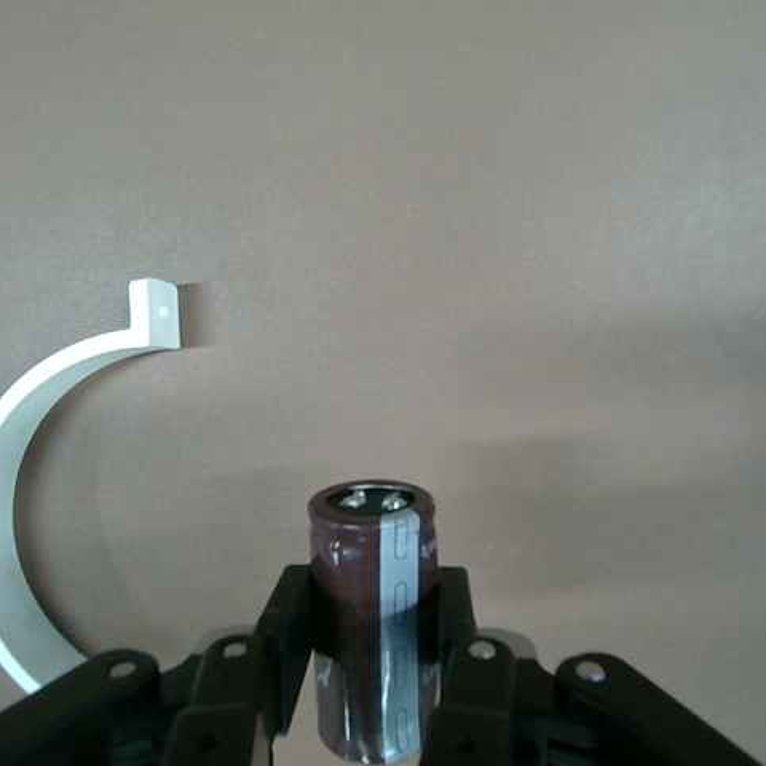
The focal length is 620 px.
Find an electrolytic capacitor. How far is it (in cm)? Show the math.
Position in the image: (371, 613)
Endpoints: (316, 625), (426, 621)
Size in pixels = √((426 - 316)² + (625 - 621)²) = 110 px
True size ≈ 2.5 cm
Distance from the camera = focal length × true size / size in pixels = 620 × 2.5 / 110 = 14.1 cm
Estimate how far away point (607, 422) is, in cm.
24.4
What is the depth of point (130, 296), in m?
0.223
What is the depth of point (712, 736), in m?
0.093
